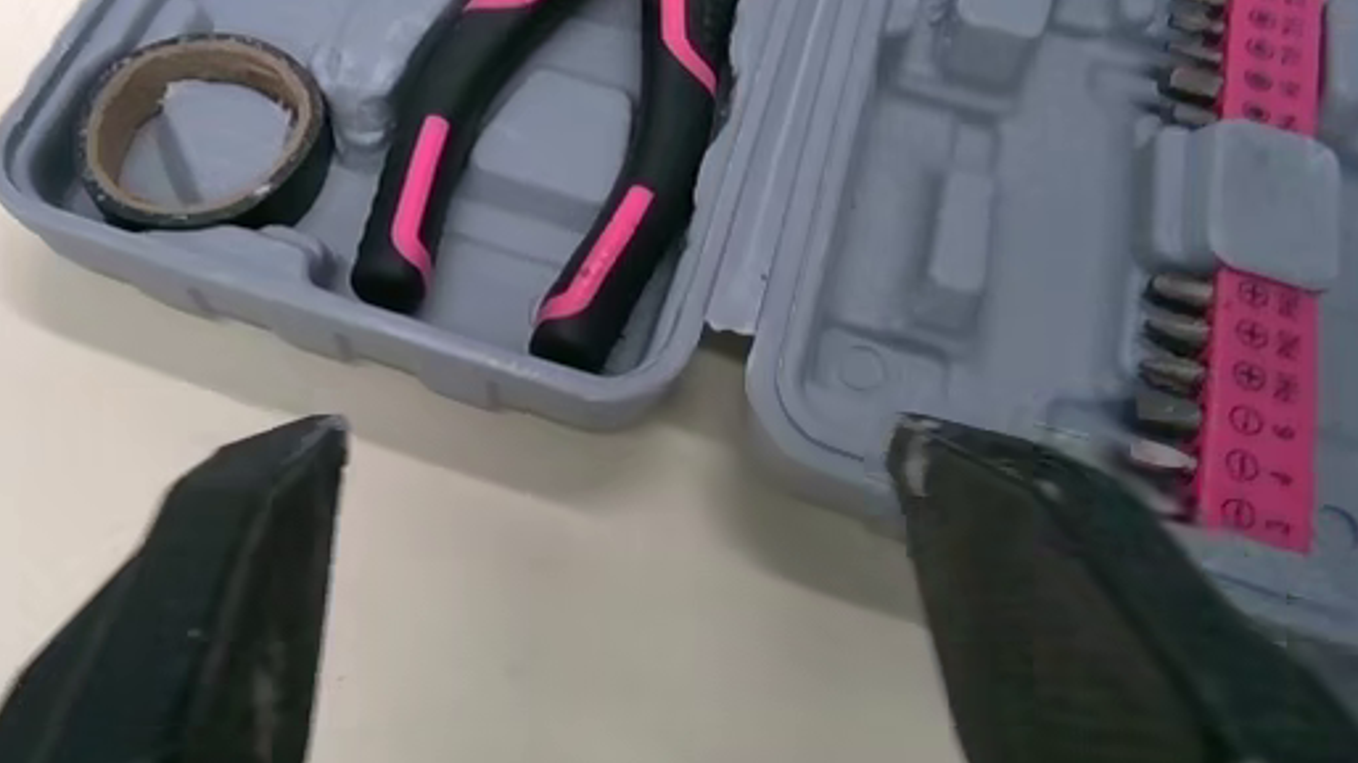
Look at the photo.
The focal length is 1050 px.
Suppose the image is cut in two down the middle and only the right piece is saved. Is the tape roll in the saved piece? no
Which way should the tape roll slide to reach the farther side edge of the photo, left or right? right
